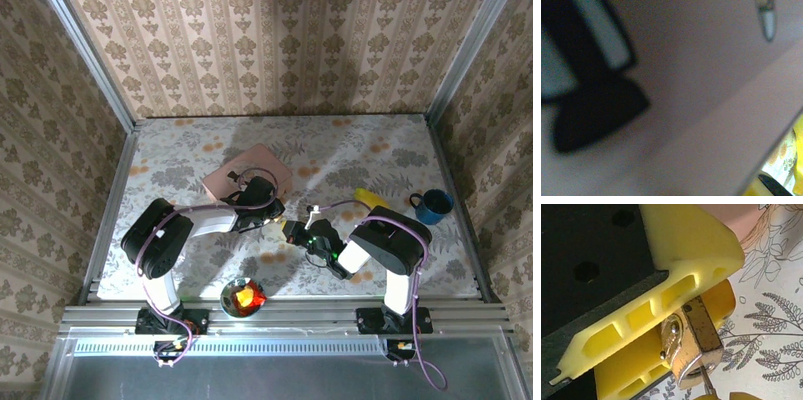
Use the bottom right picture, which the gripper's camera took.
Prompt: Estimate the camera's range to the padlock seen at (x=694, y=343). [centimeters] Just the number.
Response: 9.5

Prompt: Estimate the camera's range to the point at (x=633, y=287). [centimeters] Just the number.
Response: 7.8

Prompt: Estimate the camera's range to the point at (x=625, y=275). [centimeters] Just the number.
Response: 7.9

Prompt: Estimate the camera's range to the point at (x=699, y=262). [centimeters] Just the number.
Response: 8.7

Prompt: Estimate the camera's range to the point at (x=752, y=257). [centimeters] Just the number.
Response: 15.5

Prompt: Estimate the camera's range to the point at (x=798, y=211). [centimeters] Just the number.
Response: 13.5

